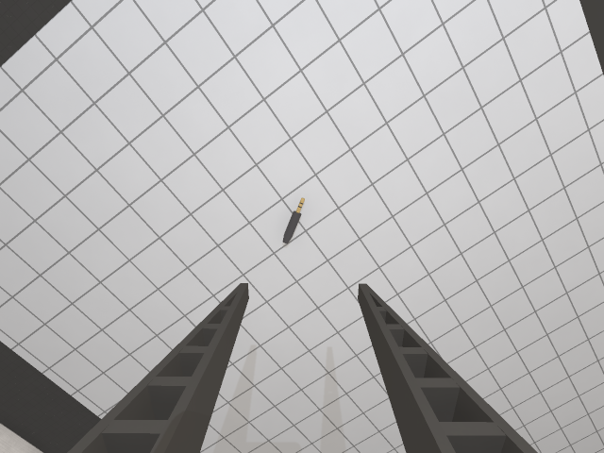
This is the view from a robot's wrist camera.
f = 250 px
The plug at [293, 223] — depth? 8.9 inches
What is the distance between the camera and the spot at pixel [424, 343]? 3.5 inches
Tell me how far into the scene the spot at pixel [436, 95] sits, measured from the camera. 8.4 inches
